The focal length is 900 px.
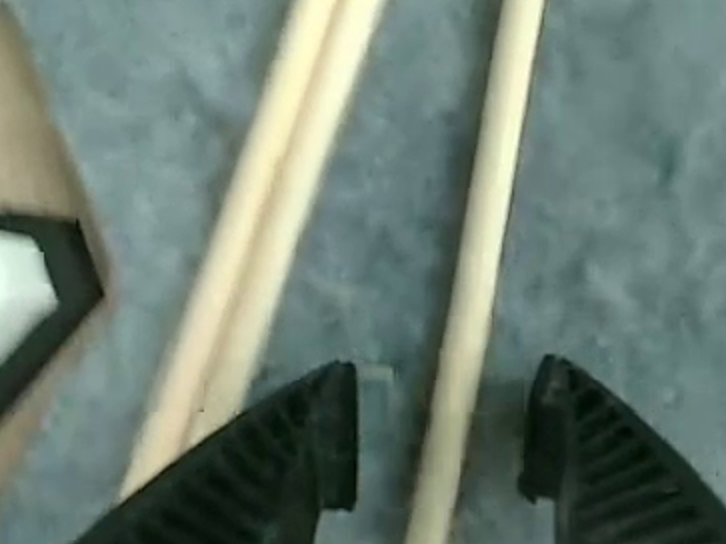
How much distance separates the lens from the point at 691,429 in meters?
0.120

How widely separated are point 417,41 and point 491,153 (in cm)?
2.0

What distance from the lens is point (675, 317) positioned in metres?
0.121

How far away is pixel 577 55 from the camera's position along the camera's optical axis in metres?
0.124

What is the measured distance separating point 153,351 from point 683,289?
7.3 cm

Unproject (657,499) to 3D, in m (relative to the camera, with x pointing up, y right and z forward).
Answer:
(-0.024, 0.031, 0.096)

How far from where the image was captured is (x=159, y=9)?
0.130m

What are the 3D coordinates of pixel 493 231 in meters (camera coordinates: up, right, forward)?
(0.006, 0.018, 0.123)

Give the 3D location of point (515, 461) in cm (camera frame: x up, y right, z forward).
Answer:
(-2.6, 2.1, 12.3)

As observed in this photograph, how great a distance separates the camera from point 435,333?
124 millimetres

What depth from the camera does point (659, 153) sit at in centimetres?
12.2

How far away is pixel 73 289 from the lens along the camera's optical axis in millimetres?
128

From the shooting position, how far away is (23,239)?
125mm

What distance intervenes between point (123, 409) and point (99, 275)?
0.063 ft

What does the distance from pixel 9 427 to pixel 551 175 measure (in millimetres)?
83

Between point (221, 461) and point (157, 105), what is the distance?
0.174 ft

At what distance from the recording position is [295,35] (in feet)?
0.411

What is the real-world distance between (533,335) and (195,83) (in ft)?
0.195
